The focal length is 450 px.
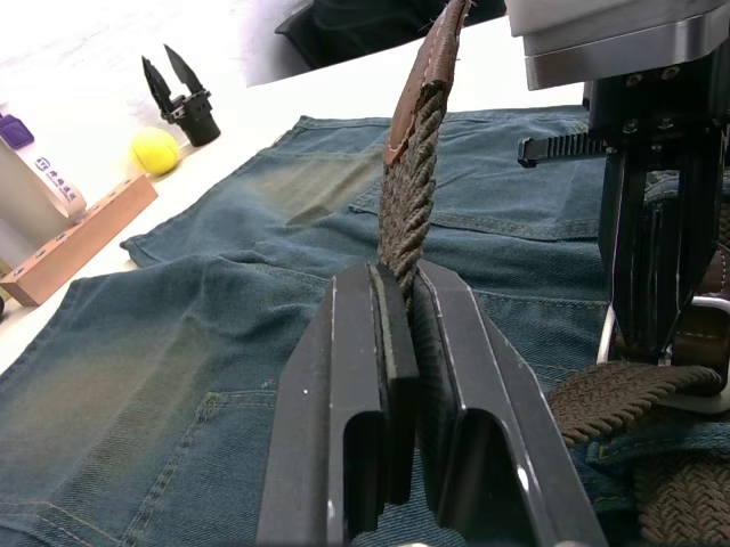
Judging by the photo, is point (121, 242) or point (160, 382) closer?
point (160, 382)

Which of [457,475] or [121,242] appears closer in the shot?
[457,475]

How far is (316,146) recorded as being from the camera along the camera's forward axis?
50.1cm

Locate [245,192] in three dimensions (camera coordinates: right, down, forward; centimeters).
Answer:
(-12.1, -8.2, 47.2)

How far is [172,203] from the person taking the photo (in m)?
0.548

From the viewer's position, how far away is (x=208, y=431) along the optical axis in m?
0.240

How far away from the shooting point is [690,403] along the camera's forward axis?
139 millimetres

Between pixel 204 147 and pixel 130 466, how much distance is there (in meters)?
0.546

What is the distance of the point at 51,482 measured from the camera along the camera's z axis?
250 millimetres

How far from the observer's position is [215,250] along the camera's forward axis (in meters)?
0.378

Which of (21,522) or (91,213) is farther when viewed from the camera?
(91,213)

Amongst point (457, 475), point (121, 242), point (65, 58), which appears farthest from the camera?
point (65, 58)

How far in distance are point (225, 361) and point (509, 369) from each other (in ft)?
0.779

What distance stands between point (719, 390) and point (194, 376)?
0.256 metres

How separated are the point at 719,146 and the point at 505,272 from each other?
0.378 feet

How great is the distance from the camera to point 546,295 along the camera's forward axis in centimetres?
22.1

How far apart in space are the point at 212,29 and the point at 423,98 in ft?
2.895

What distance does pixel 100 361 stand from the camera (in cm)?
32.2

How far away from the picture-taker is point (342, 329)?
0.224ft

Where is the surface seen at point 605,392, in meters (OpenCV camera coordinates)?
(0.074, 0.037, 0.133)

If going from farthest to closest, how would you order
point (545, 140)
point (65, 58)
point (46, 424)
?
point (65, 58), point (46, 424), point (545, 140)

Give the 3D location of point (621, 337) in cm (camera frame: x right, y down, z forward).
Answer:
(9.8, 2.6, 16.6)

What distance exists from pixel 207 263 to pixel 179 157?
1.420 feet
